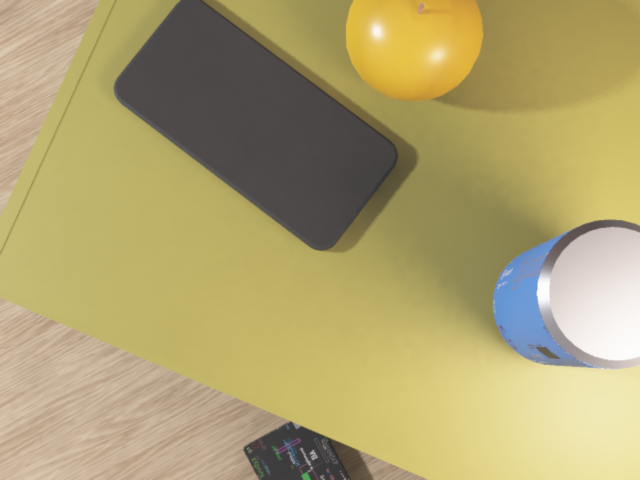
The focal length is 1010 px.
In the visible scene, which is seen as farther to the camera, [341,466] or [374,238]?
[341,466]

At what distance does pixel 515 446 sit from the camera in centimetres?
55.3

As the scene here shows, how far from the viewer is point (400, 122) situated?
22.56 inches

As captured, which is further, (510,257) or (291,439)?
(291,439)

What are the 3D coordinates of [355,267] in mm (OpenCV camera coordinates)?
(20, 15, 564)

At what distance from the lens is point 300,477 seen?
0.925 metres

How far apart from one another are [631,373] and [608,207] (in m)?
0.093

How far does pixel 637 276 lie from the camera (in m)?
0.441

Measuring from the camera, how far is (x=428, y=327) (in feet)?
1.839

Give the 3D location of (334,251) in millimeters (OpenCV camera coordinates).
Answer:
(8, 6, 565)

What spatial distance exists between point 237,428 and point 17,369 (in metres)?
0.218

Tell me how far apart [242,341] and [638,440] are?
22.4 centimetres

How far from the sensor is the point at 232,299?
0.562 metres

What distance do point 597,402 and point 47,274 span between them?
31.3cm

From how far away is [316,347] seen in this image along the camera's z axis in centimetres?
55.9

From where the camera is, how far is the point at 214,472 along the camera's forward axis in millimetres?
954

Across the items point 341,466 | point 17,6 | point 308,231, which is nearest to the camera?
point 308,231
